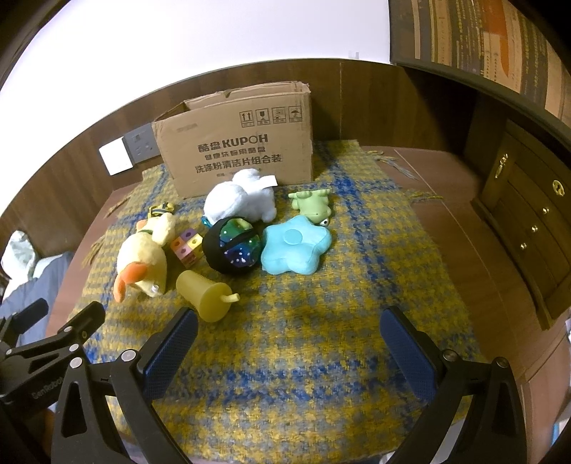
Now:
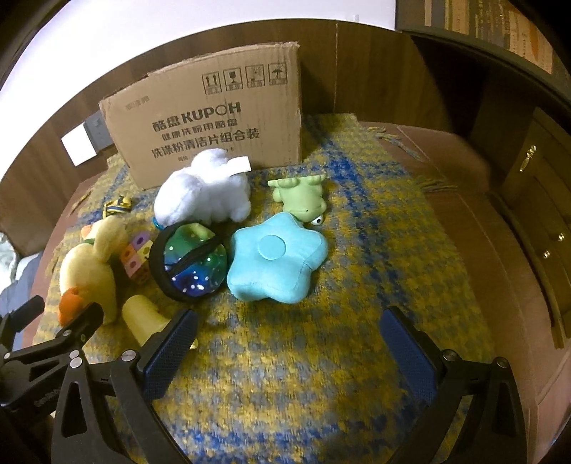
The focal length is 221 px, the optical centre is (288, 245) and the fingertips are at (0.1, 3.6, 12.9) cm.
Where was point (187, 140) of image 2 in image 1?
[225, 161]
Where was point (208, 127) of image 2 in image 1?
[242, 152]
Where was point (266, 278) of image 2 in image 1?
[289, 255]
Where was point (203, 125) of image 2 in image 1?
[239, 150]
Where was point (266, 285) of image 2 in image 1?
[289, 260]
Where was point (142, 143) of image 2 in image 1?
[188, 160]
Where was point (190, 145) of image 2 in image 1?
[227, 164]
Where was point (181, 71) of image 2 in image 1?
[223, 107]
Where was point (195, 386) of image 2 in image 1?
[232, 335]
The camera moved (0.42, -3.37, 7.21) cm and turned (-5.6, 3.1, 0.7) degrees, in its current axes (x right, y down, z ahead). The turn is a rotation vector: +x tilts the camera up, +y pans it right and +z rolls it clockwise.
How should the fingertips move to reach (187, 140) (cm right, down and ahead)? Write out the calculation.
Same point in image 1: (225, 161)
Lens distortion: too large to triangulate
Depth ≈ 21.2 cm
Right of the camera ≈ -11.5 cm
Down from the camera ≈ -11.9 cm
Offset = (right, down, depth) - fingertips = (-11.5, -11.9, 21.2) - (0.1, 3.6, 12.9) = (-11.6, -15.5, 8.3) cm
Is that point where the fingertips would close? no
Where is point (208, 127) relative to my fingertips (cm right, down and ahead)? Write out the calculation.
Same point in image 1: (242, 152)
Lens distortion: too large to triangulate
Depth ≈ 20.3 cm
Right of the camera ≈ -8.7 cm
Down from the camera ≈ -12.8 cm
Offset = (right, down, depth) - fingertips = (-8.7, -12.8, 20.3) - (0.1, 3.6, 12.9) = (-8.8, -16.4, 7.4) cm
Is that point where the fingertips would close? no
